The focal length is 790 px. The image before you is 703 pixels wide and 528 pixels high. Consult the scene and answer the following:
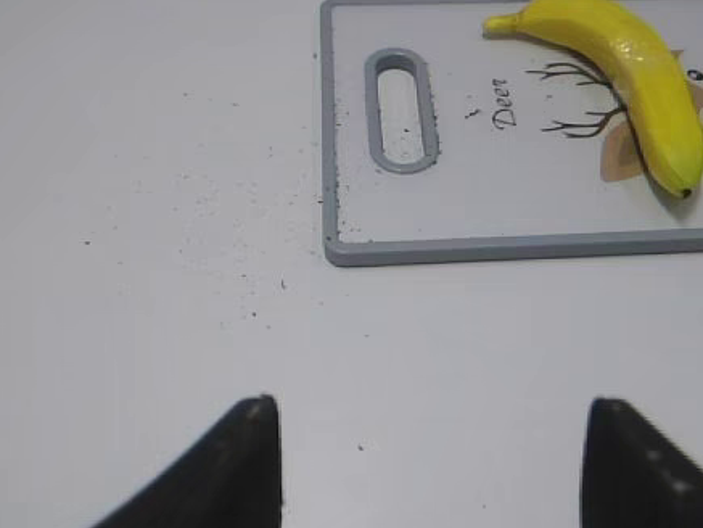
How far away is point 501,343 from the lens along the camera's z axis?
14.97 inches

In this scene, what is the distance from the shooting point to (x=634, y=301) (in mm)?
390

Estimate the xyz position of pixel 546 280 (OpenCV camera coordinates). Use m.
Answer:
(0.101, 0.009, 0.402)

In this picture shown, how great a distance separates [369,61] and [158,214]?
0.168 metres

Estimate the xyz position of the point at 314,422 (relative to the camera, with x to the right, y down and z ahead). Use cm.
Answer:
(-1.6, 7.2, 36.1)

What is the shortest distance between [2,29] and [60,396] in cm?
29.6

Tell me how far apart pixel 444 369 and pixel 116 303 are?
167 millimetres

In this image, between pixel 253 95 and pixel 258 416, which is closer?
pixel 258 416

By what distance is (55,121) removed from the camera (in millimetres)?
493

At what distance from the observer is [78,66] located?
1.719 feet

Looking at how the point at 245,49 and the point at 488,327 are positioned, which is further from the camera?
the point at 245,49

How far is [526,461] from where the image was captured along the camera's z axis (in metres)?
0.344

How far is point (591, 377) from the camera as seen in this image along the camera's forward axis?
14.42 inches

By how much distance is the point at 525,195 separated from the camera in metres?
0.432

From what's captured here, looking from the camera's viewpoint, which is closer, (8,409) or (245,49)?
(8,409)

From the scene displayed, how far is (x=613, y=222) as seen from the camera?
41.6 cm

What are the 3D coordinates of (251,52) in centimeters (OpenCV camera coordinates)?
(-6.5, -14.0, 52.7)

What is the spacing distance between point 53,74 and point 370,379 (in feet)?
0.989

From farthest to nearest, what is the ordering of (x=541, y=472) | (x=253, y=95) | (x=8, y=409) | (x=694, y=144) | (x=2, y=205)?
(x=253, y=95) → (x=2, y=205) → (x=694, y=144) → (x=8, y=409) → (x=541, y=472)

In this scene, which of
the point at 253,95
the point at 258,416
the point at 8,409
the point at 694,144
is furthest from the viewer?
the point at 253,95

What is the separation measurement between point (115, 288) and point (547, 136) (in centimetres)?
25.5

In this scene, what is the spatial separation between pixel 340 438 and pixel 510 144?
0.671 feet

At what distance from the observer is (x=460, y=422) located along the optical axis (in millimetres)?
356
